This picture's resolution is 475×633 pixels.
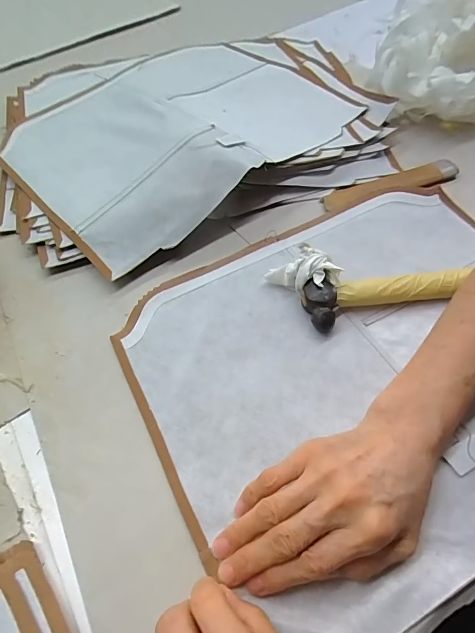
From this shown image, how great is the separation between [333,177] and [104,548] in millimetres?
438

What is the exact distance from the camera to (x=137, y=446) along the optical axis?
0.29m

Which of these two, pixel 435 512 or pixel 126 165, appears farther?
pixel 126 165

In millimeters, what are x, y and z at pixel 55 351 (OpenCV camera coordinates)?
(-166, 33, 337)

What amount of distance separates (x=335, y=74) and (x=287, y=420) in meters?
0.51

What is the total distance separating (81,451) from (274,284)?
0.23 meters

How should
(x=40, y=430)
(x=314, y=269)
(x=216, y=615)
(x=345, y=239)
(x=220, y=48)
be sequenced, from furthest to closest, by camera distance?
1. (x=220, y=48)
2. (x=345, y=239)
3. (x=314, y=269)
4. (x=40, y=430)
5. (x=216, y=615)

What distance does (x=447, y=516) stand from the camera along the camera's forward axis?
10.03 inches

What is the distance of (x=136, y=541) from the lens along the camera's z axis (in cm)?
25.3

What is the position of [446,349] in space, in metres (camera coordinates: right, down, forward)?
(0.154, 0.025, 0.280)

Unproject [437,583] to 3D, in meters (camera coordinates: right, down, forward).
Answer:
(0.126, 0.168, 0.232)

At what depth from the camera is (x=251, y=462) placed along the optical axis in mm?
279

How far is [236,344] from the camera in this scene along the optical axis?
1.121 ft

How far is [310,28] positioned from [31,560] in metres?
0.89

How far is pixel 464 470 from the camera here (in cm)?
27.2

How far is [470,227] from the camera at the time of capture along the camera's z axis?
422mm

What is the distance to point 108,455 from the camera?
11.22 inches

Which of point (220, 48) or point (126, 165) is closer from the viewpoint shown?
point (126, 165)

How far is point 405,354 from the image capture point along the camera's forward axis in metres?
0.33

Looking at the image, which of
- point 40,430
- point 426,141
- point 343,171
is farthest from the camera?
point 426,141

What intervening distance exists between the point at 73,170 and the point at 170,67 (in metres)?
0.24

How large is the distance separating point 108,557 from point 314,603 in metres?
0.14

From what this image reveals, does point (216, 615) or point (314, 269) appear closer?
point (216, 615)
